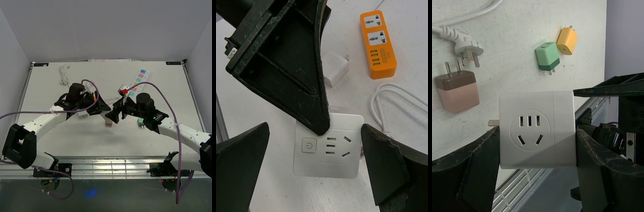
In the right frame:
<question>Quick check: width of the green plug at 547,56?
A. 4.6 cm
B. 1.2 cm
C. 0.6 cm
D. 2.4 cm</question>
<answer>A. 4.6 cm</answer>
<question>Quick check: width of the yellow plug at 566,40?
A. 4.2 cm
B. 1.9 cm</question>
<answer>A. 4.2 cm</answer>
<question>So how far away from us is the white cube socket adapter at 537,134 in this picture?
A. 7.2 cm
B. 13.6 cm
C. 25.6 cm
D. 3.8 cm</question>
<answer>B. 13.6 cm</answer>
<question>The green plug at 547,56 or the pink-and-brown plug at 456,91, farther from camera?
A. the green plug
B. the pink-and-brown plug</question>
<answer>A. the green plug</answer>
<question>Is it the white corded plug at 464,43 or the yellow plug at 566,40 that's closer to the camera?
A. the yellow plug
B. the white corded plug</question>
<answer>B. the white corded plug</answer>
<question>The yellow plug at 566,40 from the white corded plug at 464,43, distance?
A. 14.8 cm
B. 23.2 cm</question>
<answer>B. 23.2 cm</answer>
